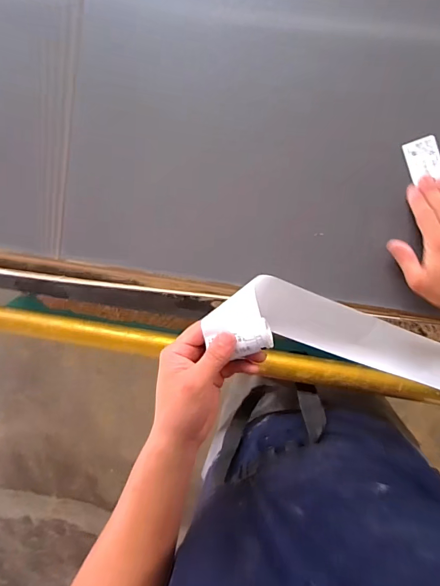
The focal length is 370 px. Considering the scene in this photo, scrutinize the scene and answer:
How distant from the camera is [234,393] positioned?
799mm

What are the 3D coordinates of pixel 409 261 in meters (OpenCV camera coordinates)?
(0.231, -0.039, 0.430)

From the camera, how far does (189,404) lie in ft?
1.097

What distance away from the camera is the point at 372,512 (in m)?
0.287

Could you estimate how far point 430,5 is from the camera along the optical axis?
1.474 feet

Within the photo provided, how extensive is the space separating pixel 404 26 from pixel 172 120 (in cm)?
33.5

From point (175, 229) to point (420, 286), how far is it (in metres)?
0.353

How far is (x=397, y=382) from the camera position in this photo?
500 mm

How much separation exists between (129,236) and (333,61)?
1.246 ft

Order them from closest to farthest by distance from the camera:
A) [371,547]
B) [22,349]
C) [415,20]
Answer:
1. [371,547]
2. [415,20]
3. [22,349]

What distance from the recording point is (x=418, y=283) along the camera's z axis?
423 millimetres

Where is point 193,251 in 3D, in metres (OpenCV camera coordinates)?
(-0.038, -0.065, 0.581)

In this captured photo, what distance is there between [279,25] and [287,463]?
21.47 inches

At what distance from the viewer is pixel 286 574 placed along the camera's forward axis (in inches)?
10.12

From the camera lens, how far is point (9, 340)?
1.552 metres

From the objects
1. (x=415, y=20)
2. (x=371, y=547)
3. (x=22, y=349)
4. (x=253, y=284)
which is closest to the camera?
(x=371, y=547)

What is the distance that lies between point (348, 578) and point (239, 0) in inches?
23.82

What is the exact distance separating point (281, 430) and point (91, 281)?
13.51 inches

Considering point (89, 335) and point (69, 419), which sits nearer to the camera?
point (89, 335)

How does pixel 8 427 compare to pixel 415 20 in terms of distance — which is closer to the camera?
pixel 415 20

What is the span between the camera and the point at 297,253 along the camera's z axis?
55.5 cm

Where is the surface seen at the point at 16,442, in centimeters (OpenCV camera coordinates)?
(-80.3, 59.6, 161.4)

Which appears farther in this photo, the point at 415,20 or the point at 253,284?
the point at 415,20
